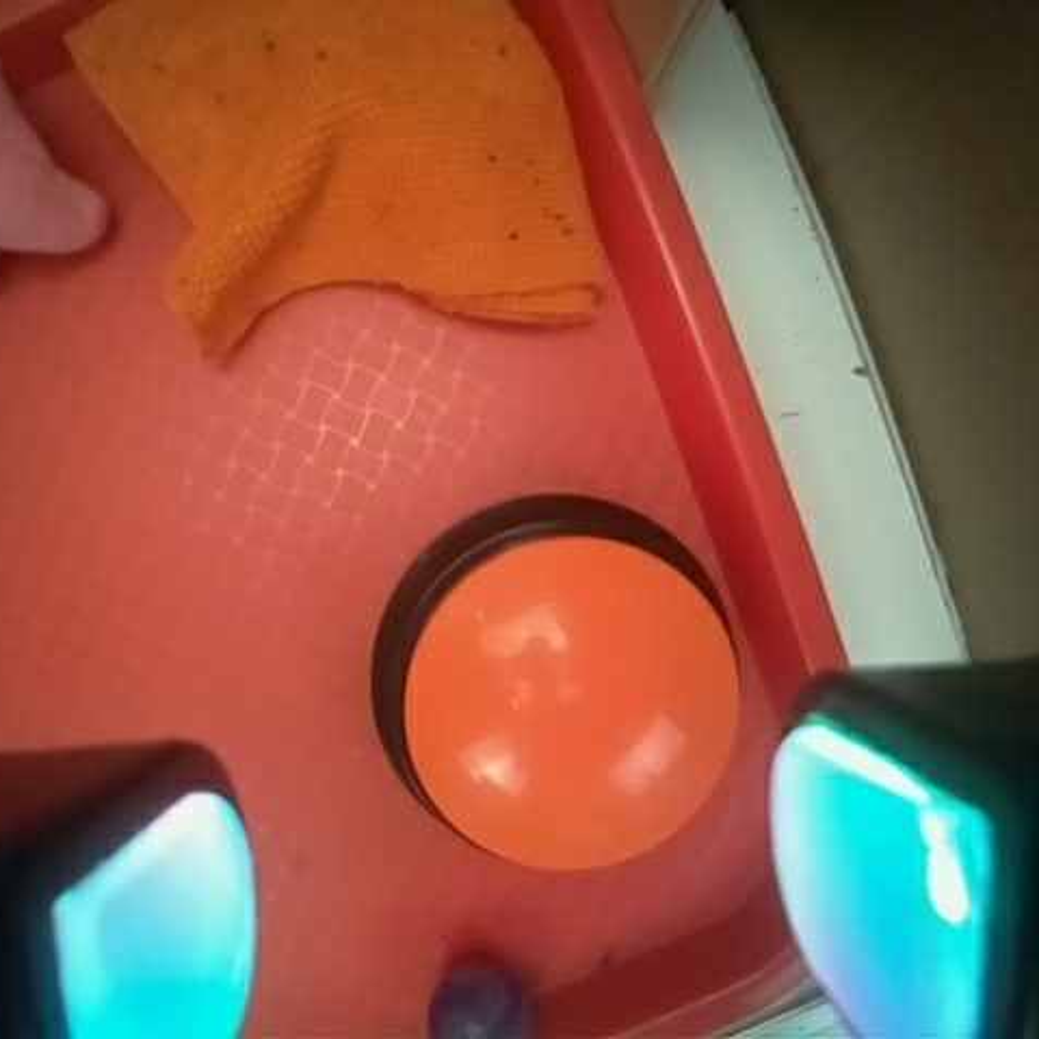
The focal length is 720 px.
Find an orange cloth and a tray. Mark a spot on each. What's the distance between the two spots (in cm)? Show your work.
Orange cloth: at (332, 139), depth ≈ 13.7 cm
Tray: at (130, 540), depth ≈ 16.6 cm
Gap across the image ≈ 9.6 cm
Depth gap = 16.6 - 13.7 = 2.9 cm
Distance = sqrt(gap across the image^2 + depth gap^2) = sqrt(9.6^2 + 2.9^2) = 10.0 cm
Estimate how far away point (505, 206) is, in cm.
14.7
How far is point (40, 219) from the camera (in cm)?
14.5
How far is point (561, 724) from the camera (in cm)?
14.1
